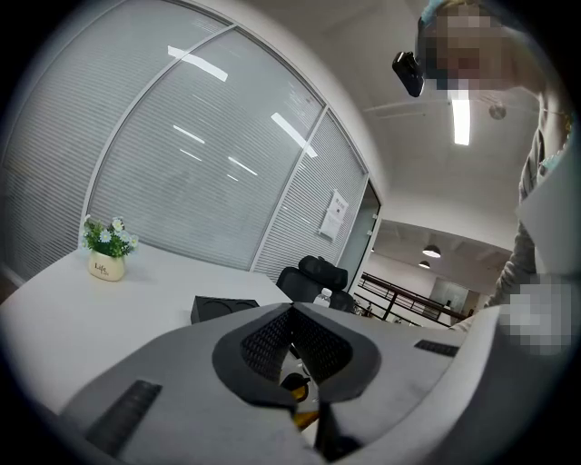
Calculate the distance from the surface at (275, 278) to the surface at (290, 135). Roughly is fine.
46 inches

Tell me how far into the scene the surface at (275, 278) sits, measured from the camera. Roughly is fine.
45 inches

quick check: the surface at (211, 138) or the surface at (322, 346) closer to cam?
the surface at (322, 346)

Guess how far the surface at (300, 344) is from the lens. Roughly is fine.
3 inches

